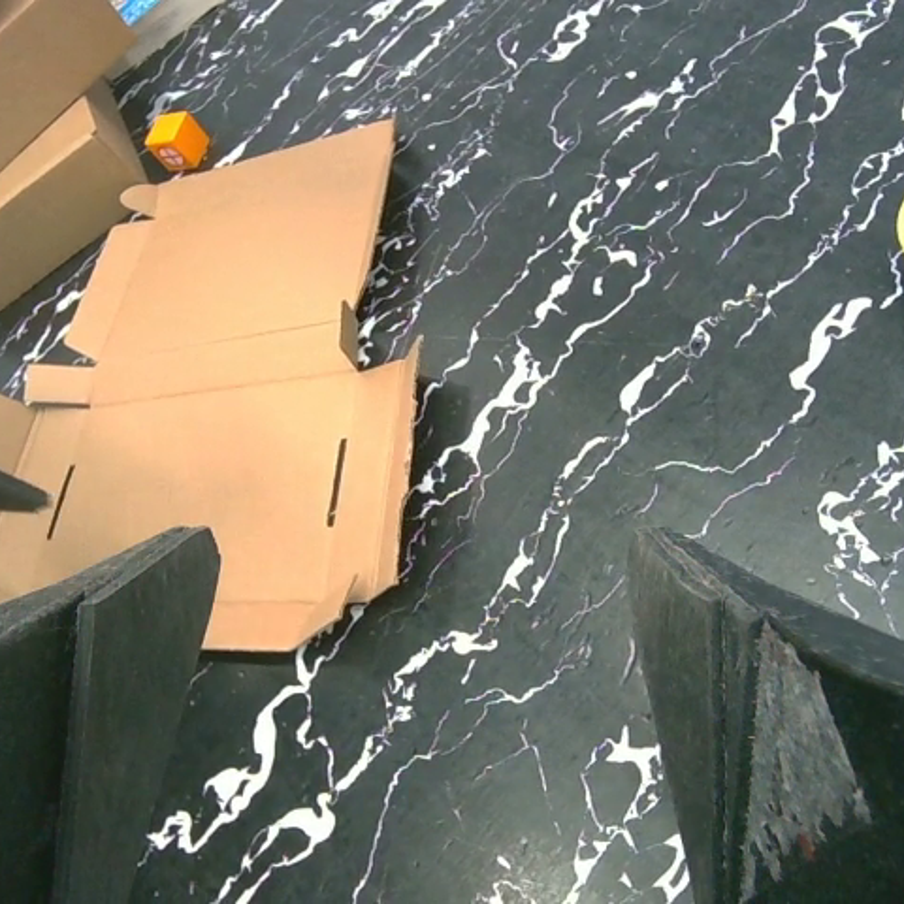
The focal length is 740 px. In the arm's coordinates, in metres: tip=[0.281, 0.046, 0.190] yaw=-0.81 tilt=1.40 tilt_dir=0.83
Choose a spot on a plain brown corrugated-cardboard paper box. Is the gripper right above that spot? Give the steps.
Plain brown corrugated-cardboard paper box: at (225, 413)
Spot straight below the gripper: (587, 699)
Offset right in the picture: about -0.194 m
Offset up in the picture: about 0.176 m
Picture right, in the arm's axes = (cos(yaw), sin(yaw)) = (cos(-0.81), sin(-0.81)) = (0.689, -0.724)
Picture up, in the arm's axes = (-sin(yaw), cos(yaw)) = (0.724, 0.689)
Move = offset right * picture right + offset up * picture up = -0.194 * (0.689, -0.724) + 0.176 * (0.724, 0.689) = (-0.006, 0.262) m
Target = tip + move = (0.281, 0.046) + (-0.006, 0.262) = (0.275, 0.308) m
Length of the move = sqrt((-0.006)^2 + 0.262^2) = 0.262 m
Lined up (within 0.02 m)? 0.262 >= 0.02, so no
